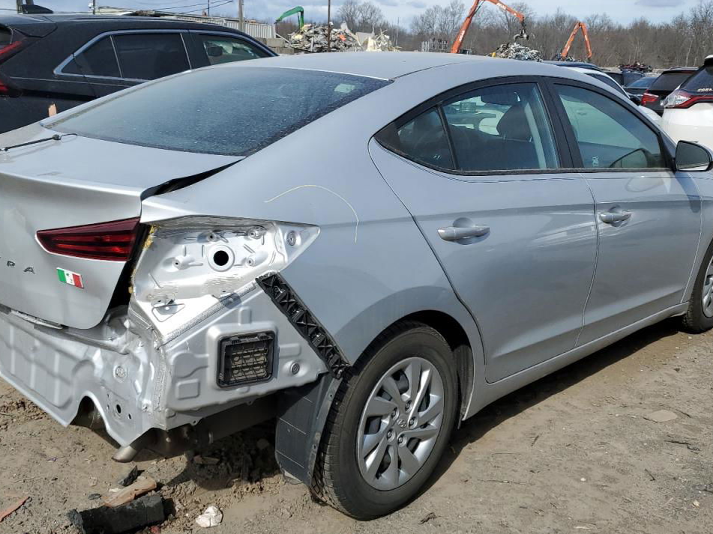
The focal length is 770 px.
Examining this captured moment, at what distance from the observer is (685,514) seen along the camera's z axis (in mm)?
3215

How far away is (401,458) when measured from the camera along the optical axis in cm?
298

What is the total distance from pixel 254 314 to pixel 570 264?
180 centimetres

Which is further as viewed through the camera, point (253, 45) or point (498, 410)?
point (253, 45)

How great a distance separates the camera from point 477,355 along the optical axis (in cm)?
319

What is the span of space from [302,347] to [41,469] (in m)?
1.45

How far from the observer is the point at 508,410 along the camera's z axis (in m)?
4.09

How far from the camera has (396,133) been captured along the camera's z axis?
291cm

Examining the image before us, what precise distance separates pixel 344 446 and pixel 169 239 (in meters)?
0.97

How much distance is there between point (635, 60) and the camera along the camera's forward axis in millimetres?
76043

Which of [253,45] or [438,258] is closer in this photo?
[438,258]

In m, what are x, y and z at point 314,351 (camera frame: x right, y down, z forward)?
(-0.14, 0.28, 2.49)

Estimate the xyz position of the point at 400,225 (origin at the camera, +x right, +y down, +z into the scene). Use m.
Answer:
(0.16, -0.15, 2.74)

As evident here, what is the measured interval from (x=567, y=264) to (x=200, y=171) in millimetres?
1845

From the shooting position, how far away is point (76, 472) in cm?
315

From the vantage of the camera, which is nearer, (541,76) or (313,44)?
(541,76)

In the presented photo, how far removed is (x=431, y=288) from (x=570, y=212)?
1.06 meters

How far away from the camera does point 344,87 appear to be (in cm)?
306

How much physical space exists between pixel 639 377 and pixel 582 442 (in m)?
1.04

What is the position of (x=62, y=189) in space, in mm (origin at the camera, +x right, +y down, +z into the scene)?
(-934, -248, 2393)

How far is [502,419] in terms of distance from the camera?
13.0 ft

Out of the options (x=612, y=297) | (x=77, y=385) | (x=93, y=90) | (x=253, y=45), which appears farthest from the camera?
(x=253, y=45)

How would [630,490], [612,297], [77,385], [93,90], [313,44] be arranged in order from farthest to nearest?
[313,44], [93,90], [612,297], [630,490], [77,385]
